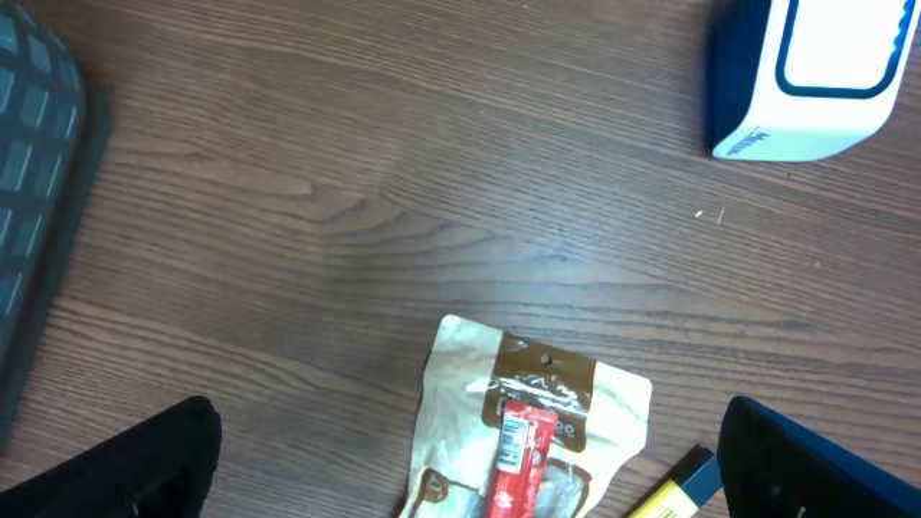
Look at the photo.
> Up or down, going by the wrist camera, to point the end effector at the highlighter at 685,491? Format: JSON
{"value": "down"}
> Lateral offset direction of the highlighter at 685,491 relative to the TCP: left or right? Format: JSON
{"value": "right"}
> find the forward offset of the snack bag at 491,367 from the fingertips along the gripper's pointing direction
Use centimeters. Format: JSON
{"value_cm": 18.1}
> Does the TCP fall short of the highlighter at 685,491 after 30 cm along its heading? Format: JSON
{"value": false}
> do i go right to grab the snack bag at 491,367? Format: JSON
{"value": true}
